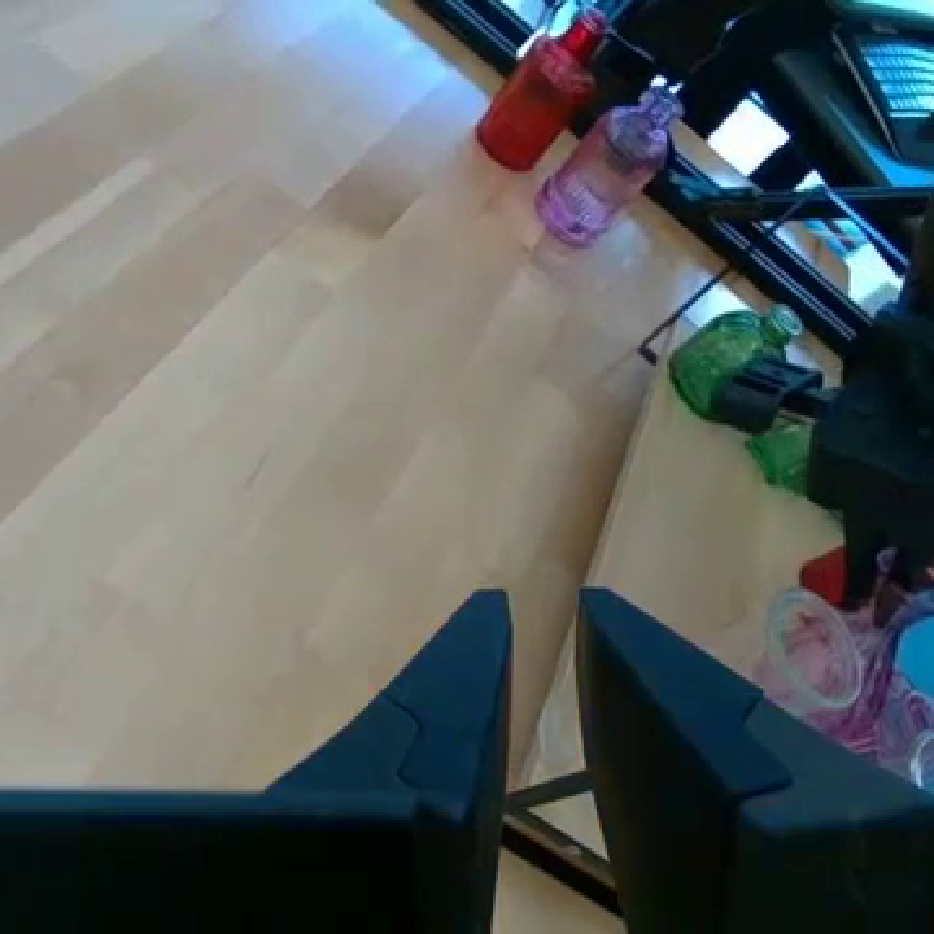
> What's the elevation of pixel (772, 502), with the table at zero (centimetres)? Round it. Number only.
5
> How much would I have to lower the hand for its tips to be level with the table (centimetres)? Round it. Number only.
30
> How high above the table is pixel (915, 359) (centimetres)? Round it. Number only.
26
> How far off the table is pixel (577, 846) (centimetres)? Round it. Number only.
4
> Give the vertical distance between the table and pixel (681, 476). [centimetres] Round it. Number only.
5
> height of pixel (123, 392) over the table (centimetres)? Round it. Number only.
0
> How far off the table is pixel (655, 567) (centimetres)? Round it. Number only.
5
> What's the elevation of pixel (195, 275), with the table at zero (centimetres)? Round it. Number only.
0
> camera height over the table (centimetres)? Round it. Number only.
38
